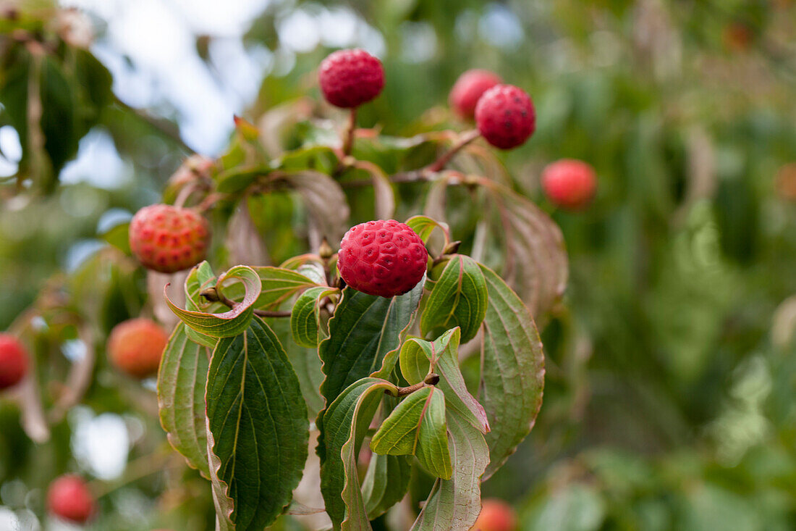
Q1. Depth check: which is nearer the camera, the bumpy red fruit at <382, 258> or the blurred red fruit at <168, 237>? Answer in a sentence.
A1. Between the blurred red fruit at <168, 237> and the bumpy red fruit at <382, 258>, the nearer to the camera turns out to be the bumpy red fruit.

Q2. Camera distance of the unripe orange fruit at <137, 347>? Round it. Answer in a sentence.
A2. The camera is separated from the unripe orange fruit at <137, 347> by 38 cm.

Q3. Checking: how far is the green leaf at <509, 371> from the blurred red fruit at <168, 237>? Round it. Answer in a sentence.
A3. The direct distance between the green leaf at <509, 371> and the blurred red fruit at <168, 237> works out to 10 cm.

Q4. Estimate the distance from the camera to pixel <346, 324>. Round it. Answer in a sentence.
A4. The distance between the camera and pixel <346, 324> comes out to 23 cm.

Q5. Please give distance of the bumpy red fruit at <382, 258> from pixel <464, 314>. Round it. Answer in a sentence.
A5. Going straight from the bumpy red fruit at <382, 258> to pixel <464, 314> covers 3 cm.

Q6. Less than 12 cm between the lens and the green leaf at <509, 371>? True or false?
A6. False.

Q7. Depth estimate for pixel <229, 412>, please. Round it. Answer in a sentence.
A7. The distance between the camera and pixel <229, 412> comes out to 23 cm.

